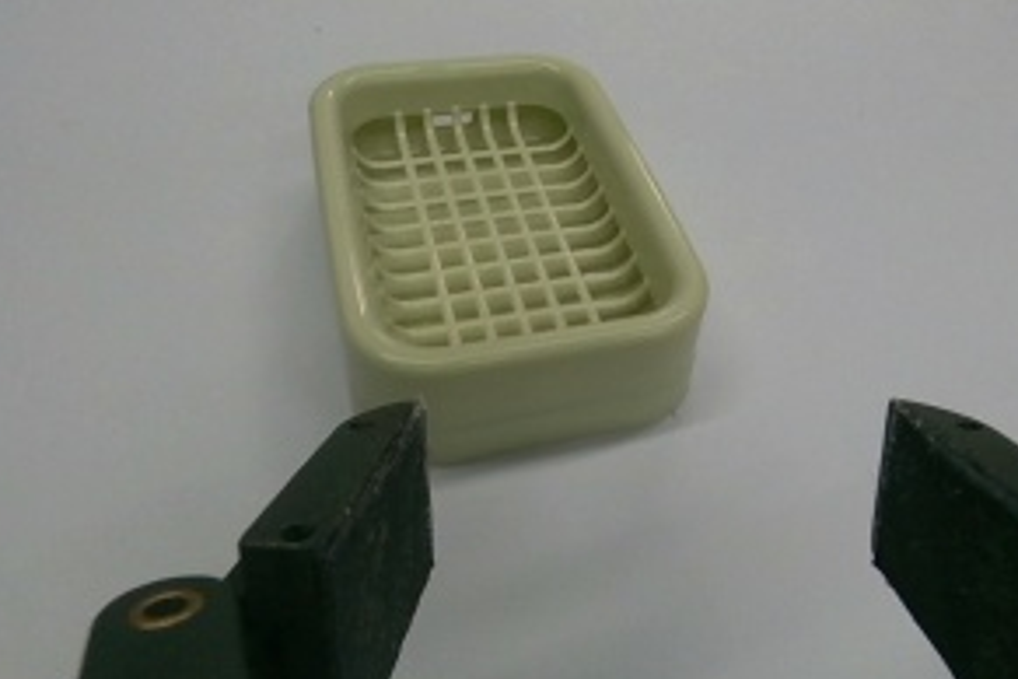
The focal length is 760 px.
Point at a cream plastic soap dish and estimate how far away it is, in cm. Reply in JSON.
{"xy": [519, 271], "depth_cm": 19.9}
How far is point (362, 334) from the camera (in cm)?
16.2
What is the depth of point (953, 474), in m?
0.09
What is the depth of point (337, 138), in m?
0.20
